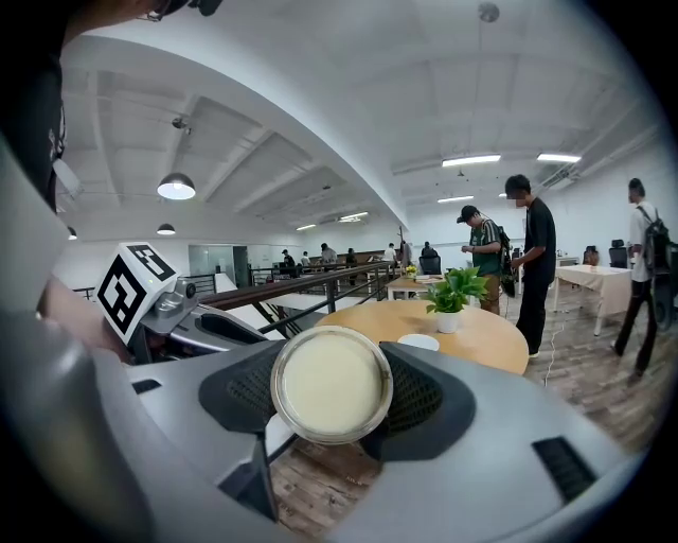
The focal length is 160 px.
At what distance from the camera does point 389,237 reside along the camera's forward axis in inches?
233.83

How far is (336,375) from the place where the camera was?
0.237ft

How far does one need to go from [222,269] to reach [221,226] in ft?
5.602

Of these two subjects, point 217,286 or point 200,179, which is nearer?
point 200,179

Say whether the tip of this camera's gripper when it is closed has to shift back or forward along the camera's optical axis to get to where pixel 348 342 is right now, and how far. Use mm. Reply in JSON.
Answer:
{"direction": "back", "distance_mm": 26}

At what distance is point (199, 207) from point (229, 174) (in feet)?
8.161

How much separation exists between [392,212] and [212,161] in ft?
14.974

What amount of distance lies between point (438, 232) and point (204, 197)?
8.617 meters

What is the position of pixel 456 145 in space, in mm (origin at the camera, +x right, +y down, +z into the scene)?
(2804, -2830, 2661)

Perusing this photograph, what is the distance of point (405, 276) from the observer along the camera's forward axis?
2372 mm

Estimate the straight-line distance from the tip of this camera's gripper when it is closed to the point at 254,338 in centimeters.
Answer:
11.5

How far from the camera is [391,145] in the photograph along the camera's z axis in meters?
2.982

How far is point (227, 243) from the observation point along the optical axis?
18.310ft

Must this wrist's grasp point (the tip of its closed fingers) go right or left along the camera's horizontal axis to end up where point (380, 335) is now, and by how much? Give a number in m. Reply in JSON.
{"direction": "right", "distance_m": 0.205}

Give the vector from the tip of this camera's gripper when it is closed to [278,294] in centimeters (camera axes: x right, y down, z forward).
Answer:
(-32.0, 10.1, 76.2)

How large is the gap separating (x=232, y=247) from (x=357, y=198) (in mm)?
5326

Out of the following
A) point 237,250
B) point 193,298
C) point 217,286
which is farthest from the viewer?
point 237,250

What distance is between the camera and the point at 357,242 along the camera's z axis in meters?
6.301

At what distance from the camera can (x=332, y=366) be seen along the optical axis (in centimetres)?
7.5

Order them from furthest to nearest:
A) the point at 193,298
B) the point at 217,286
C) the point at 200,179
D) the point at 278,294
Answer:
the point at 217,286 > the point at 200,179 > the point at 278,294 > the point at 193,298

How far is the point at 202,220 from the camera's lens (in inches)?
187.92

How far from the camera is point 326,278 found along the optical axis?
126.9 centimetres

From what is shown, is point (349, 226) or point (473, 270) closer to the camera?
point (473, 270)

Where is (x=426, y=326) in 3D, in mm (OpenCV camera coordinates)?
(431, 281, 677)

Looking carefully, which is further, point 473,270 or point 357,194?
point 357,194

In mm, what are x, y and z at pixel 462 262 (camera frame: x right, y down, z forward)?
(4563, -167, 4886)

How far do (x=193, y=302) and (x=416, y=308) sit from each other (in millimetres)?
1073
